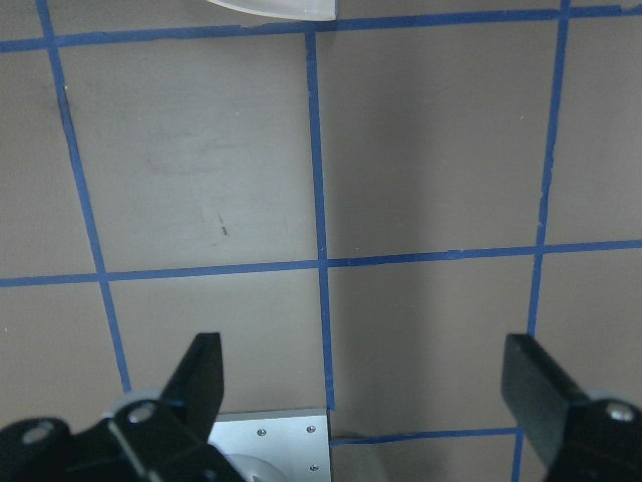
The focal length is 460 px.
How much more distant from the viewpoint is pixel <238, 460> than pixel <173, 77>? I need it in centimetres. 8.7 cm
Distance from pixel <173, 77> to pixel <434, 94>? I need it in centimetres. 25.4 cm
At what distance from the camera does pixel <389, 152> appear? I need it in centimetres. 46.8 cm
Kindly provide the distance between pixel <238, 460> and pixel <389, 152>. I need it in centimetres. 38.2 cm
For the log: distance between pixel <13, 302> and pixel <260, 25>? I need it in centimetres. 38.0 cm
How much distance separates the camera from pixel <434, 94>? I need it in centimetres. 45.8 cm
